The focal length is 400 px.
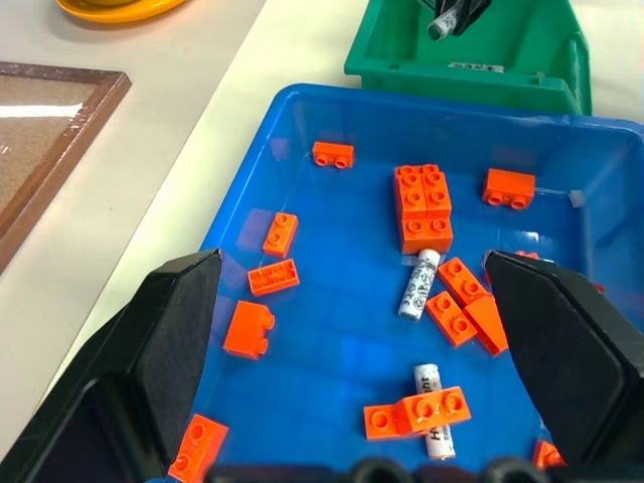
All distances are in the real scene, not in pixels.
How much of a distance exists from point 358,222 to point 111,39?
14.65 inches

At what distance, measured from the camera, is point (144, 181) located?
328 mm

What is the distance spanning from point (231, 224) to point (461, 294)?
0.141 m

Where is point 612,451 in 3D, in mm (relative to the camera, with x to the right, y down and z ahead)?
(47, 33, 63)

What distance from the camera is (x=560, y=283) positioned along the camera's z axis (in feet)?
0.241

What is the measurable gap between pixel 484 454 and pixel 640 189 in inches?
6.53

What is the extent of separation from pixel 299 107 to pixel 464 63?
165mm

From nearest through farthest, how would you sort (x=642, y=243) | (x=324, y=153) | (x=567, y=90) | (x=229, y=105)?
(x=642, y=243) < (x=567, y=90) < (x=324, y=153) < (x=229, y=105)

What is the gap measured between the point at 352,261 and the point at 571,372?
198 millimetres

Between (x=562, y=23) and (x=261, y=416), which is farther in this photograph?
(x=562, y=23)

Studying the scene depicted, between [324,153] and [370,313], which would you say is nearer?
[370,313]

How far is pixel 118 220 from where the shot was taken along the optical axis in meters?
0.309

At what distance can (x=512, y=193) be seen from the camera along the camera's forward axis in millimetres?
268

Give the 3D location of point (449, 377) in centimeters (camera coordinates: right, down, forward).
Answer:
(7.2, 7.5, 22.3)

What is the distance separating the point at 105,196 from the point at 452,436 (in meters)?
0.305

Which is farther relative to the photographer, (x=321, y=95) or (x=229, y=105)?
(x=229, y=105)

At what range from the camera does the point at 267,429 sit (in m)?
0.218

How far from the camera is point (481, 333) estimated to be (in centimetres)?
22.5

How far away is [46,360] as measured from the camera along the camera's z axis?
0.832 ft

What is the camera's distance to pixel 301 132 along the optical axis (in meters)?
0.298

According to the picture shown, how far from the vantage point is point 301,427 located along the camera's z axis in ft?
0.713

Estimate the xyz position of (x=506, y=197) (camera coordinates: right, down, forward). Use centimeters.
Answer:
(12.8, -3.2, 27.2)

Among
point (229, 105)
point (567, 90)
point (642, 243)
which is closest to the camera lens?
point (642, 243)
